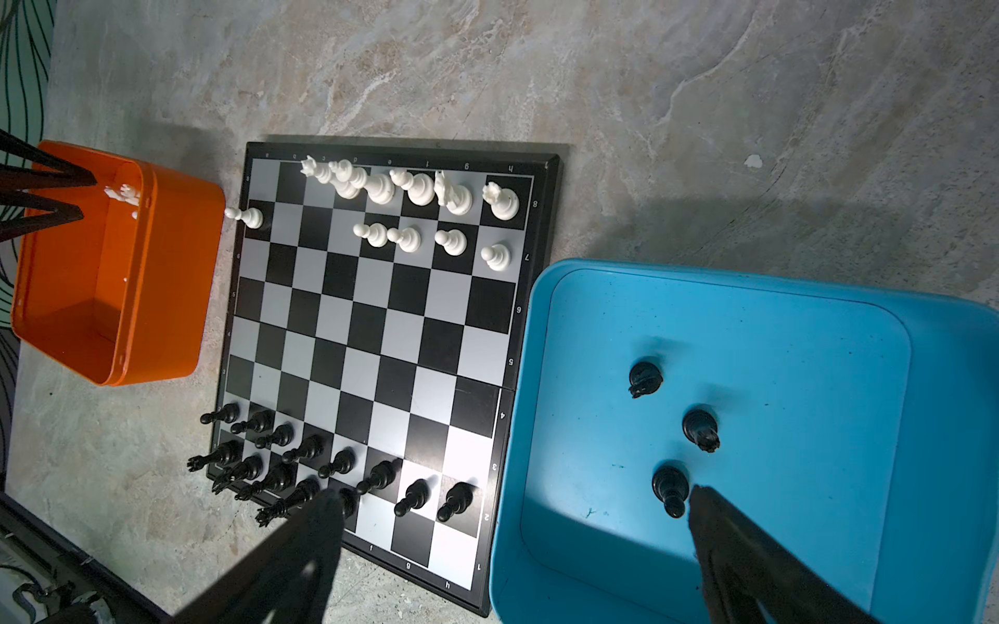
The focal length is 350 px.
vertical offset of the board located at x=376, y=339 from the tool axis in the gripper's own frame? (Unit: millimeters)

49 millimeters down

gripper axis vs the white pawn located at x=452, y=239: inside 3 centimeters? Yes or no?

no

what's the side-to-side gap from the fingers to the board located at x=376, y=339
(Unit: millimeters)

98 millimeters left

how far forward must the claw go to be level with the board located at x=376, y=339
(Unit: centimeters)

16.1 centimeters

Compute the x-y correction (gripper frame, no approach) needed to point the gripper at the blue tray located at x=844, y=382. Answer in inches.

6.8 inches right, then 1.1 inches down

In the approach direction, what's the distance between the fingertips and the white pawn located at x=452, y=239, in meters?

0.161 meters

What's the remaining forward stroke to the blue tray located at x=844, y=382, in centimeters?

8.2 centimeters

